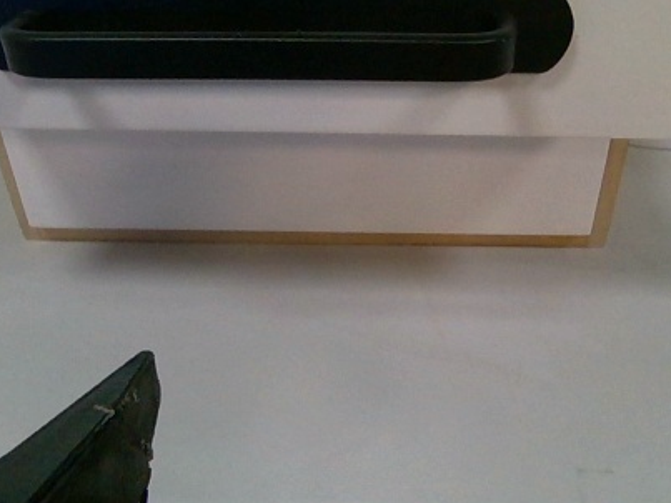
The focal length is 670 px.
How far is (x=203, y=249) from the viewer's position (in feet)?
1.297

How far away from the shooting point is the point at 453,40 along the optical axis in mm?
195

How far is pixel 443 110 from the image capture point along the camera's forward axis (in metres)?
0.240

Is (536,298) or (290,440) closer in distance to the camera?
(290,440)

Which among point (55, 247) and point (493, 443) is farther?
point (55, 247)

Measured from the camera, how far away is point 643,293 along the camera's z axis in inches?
13.66

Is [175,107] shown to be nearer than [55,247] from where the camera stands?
Yes

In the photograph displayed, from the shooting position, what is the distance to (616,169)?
363 millimetres

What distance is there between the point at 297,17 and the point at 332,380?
6.30 inches

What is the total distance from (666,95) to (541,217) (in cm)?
15.5

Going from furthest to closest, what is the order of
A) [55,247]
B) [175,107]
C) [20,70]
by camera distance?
[55,247] → [175,107] → [20,70]

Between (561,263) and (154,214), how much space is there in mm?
238

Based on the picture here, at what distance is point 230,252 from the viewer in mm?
391

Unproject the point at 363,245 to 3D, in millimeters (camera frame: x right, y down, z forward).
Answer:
(17, -4, 394)

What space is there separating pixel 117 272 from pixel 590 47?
0.898ft

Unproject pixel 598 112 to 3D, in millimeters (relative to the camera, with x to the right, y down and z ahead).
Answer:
(96, -51, 236)

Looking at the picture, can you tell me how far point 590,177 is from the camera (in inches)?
14.71

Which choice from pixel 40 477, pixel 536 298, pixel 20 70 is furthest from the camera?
pixel 536 298

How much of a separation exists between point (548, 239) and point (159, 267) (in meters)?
0.226

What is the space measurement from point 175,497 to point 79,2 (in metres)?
0.181

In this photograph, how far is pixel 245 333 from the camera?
33.1 cm

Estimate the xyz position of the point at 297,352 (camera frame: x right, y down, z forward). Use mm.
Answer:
(-18, 48, 319)

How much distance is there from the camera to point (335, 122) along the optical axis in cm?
24.7
